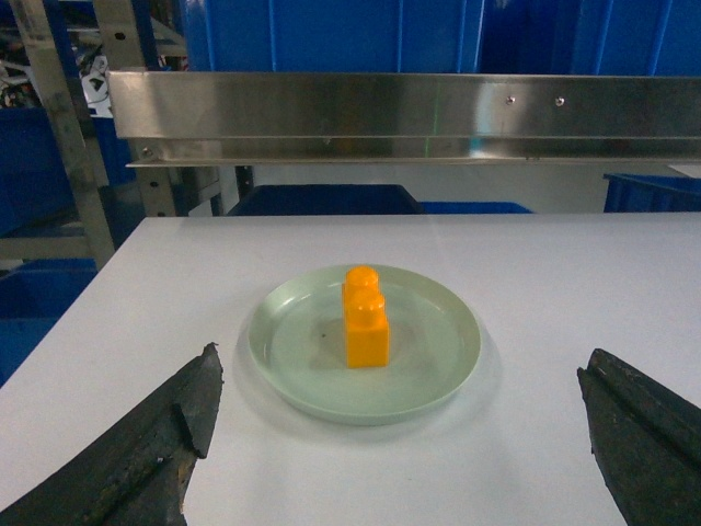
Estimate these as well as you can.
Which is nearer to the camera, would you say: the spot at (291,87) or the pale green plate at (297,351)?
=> It's the pale green plate at (297,351).
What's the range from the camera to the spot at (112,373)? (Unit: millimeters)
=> 332 millimeters, roughly.
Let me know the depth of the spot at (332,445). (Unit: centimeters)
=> I'd say 27.9 centimeters.
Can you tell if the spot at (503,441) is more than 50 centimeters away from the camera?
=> Nope.
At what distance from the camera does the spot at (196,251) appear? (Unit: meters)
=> Looks like 0.495 meters.
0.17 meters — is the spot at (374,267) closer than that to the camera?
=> Nope.
